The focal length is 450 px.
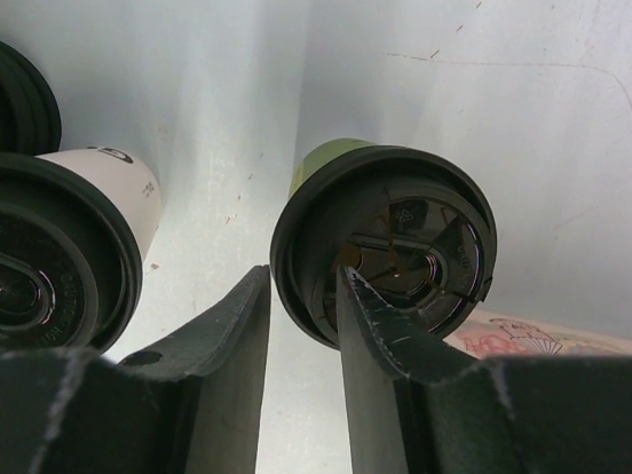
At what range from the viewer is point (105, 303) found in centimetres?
15.9

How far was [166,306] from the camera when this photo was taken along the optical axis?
0.291m

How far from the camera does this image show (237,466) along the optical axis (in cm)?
8.3

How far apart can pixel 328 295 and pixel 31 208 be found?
105 millimetres

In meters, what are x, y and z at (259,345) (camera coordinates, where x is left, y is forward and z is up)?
(0.015, 0.114, -0.027)

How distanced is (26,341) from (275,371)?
186 mm

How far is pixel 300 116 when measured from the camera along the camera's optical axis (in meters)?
0.259

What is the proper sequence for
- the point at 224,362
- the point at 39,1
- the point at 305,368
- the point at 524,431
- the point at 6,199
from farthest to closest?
the point at 305,368 > the point at 39,1 > the point at 6,199 > the point at 224,362 > the point at 524,431

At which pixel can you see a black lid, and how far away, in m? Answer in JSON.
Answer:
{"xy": [393, 245], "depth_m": 0.160}

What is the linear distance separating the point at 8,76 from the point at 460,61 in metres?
0.243

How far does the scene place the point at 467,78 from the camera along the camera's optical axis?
0.263 m

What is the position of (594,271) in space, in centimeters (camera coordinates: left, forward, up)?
(-19.8, 31.9, -2.5)

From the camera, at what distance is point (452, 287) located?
6.69 inches

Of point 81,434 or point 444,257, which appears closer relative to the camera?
point 81,434

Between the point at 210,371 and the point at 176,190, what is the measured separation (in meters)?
0.218

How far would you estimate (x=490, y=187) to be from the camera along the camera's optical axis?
288 mm

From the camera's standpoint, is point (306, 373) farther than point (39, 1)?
Yes

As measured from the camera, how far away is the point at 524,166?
0.938 feet
